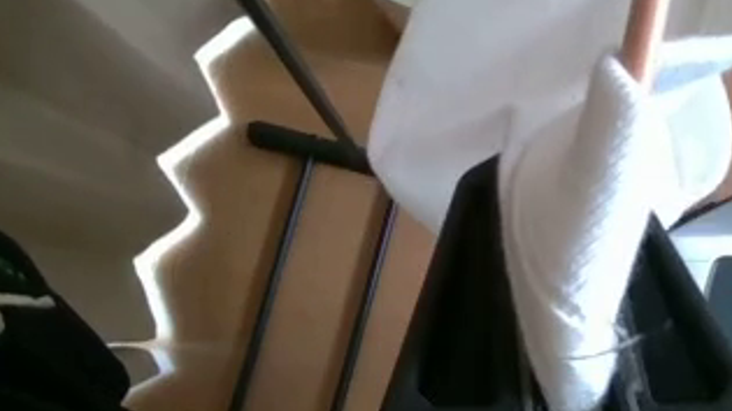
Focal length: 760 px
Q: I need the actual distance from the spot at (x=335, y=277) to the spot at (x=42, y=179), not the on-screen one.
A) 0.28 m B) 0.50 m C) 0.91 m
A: B
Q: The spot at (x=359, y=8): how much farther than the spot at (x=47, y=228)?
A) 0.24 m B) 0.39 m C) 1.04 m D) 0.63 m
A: B
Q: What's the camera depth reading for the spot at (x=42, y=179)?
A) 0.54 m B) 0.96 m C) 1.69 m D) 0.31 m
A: B
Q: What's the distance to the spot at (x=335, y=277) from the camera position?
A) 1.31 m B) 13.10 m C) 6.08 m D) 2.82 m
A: A
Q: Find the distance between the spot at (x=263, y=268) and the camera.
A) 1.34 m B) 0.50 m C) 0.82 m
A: A
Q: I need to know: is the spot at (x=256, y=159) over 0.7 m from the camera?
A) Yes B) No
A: A
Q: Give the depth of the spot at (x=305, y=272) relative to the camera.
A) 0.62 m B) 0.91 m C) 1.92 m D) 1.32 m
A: D
